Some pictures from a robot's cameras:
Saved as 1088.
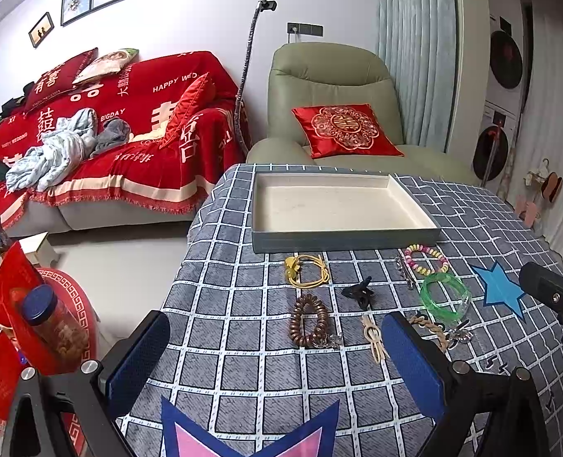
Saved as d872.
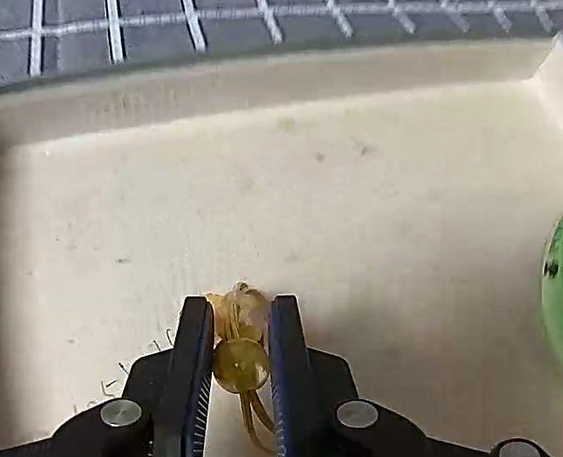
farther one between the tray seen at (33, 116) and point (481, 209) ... Point (481, 209).
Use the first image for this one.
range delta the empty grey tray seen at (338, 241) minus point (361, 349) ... 0.116 meters.
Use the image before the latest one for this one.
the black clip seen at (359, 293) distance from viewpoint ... 0.272 meters.
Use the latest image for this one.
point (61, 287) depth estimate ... 0.162 meters.
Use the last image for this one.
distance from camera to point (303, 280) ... 0.179 meters.
